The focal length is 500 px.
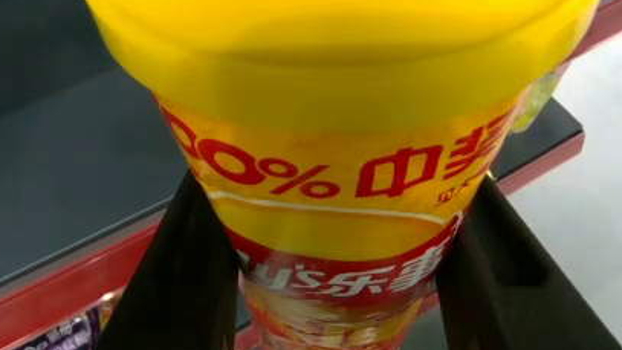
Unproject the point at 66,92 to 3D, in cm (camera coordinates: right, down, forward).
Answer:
(-19.8, -6.6, 39.4)

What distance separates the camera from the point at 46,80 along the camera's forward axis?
400mm

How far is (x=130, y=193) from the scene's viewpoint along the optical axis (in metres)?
0.35

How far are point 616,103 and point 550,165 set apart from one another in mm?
881

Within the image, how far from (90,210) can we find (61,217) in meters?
0.02

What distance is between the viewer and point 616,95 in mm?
1575

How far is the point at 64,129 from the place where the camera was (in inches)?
14.82

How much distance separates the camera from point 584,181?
1447 mm

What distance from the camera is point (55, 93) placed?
393 millimetres

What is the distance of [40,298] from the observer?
0.33 m

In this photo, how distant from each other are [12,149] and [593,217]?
143.9 cm

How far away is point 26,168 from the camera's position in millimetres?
359

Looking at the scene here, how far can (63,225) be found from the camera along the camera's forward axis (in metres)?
0.34

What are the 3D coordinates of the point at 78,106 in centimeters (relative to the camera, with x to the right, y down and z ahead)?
(-18.5, -5.4, 38.7)

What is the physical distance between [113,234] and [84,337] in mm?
422

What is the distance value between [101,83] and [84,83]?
14 mm

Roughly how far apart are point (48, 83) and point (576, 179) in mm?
1426

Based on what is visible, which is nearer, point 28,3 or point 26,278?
point 26,278

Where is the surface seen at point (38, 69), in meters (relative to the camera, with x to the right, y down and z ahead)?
(-0.228, -0.088, 0.406)
